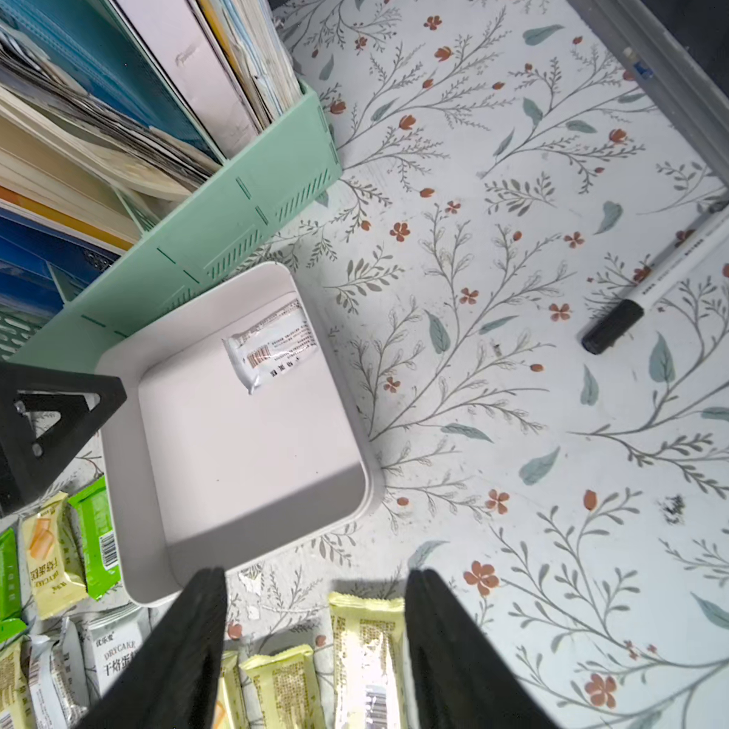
the black-capped marker at x=669, y=278 left/right of gripper - right
Up/down to aim the gripper at the black-capped marker at x=669, y=278 (camera frame) - up
jaw tips to the black-capped marker at x=669, y=278 forward along the gripper's axis - 20.2 cm
